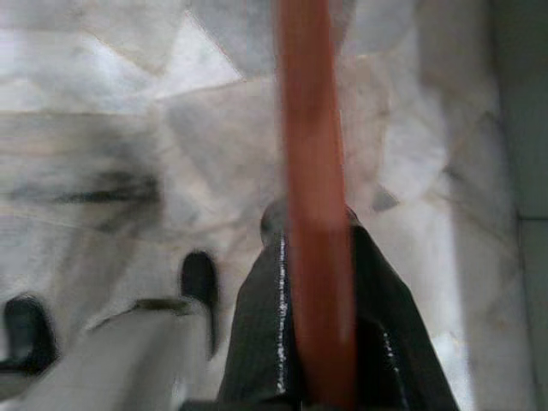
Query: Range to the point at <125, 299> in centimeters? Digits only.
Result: 62.0
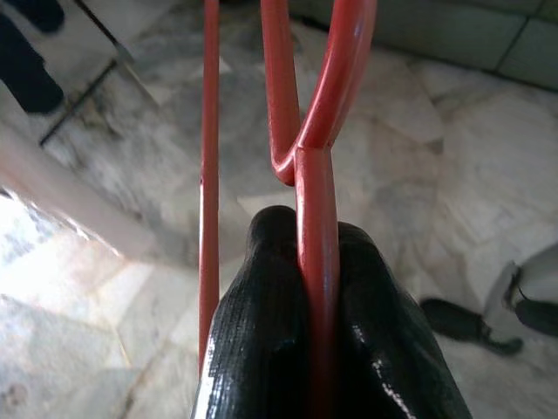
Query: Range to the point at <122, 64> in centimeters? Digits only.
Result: 115.9
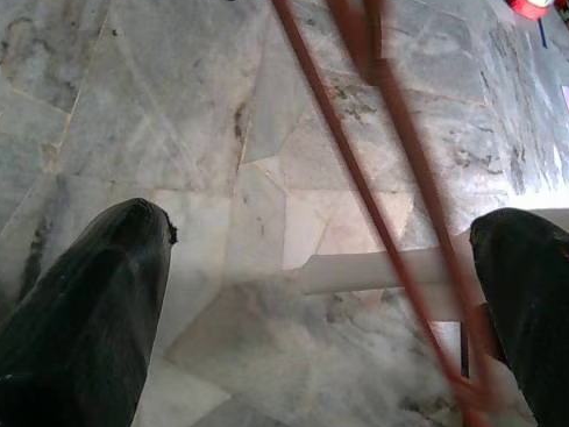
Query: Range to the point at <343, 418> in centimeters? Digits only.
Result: 95.6
